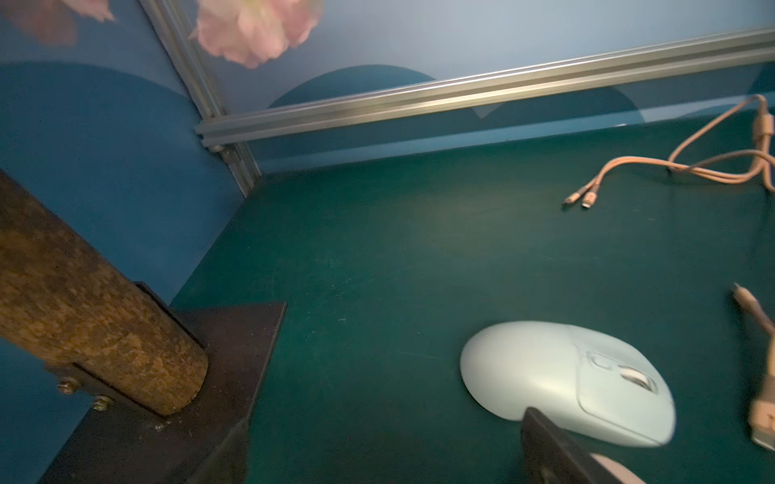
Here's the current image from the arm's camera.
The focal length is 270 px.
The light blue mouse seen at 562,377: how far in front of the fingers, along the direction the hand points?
Approximately 4.5 centimeters.

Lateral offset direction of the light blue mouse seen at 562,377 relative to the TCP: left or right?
Right.

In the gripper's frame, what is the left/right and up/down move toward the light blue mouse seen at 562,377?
10.0 centimeters to the right, 3.3 centimeters down.

